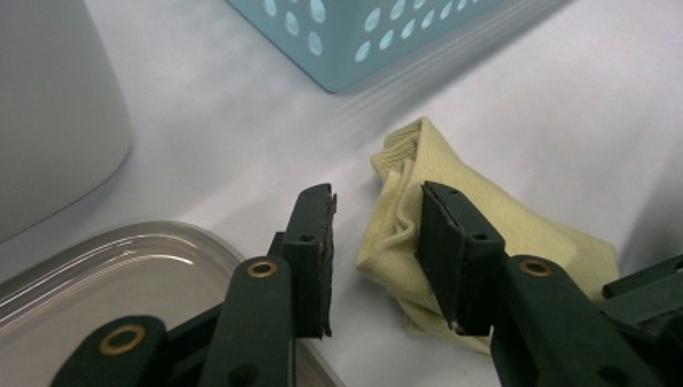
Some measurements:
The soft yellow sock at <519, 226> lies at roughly 9.7 cm from the camera.
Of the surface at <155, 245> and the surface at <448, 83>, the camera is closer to the surface at <155, 245>.
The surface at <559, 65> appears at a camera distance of 20.7 cm.
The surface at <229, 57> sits 16.4 cm from the camera.
